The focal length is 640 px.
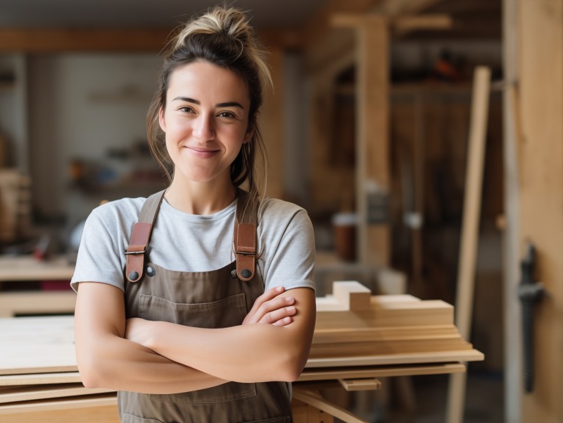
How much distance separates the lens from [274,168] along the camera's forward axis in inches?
291

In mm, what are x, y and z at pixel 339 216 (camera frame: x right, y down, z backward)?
(441, 40, -4903)

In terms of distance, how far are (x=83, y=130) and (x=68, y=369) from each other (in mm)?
6425

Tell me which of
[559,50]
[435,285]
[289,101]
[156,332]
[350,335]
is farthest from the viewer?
[289,101]

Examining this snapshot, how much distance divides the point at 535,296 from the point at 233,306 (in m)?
1.95

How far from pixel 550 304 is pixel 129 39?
571 centimetres

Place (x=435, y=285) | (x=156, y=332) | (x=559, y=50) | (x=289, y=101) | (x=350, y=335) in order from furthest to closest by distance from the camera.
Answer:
(x=289, y=101) > (x=435, y=285) > (x=559, y=50) > (x=350, y=335) > (x=156, y=332)

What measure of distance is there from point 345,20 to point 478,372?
3.64m

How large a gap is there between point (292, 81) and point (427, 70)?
1.77m

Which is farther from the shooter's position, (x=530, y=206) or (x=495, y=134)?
(x=495, y=134)

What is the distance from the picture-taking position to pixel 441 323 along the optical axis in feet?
6.86

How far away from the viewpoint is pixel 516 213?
311 centimetres

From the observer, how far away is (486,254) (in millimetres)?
7009

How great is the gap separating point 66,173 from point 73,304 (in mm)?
4633

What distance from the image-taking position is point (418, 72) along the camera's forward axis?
22.7 feet

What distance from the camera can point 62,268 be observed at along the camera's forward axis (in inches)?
143

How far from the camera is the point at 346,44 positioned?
5.91 meters

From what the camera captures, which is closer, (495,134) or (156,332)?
(156,332)

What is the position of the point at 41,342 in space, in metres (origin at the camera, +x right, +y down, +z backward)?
(-0.77, 0.42, -2.04)

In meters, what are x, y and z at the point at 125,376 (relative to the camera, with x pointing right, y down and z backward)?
(-0.35, 0.37, -1.44)

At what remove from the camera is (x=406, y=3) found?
14.2ft

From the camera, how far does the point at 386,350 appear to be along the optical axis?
2000 mm
